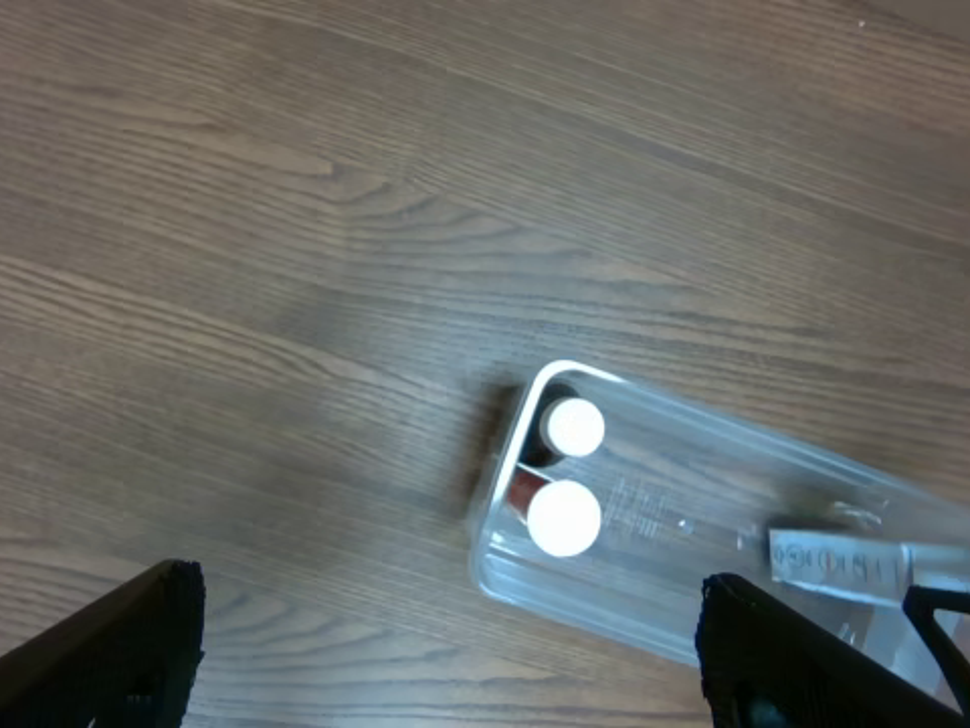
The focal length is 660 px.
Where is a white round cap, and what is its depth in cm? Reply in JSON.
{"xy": [564, 514], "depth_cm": 30.0}
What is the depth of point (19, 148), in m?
0.410
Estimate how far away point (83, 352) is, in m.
0.408
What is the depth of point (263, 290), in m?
0.425
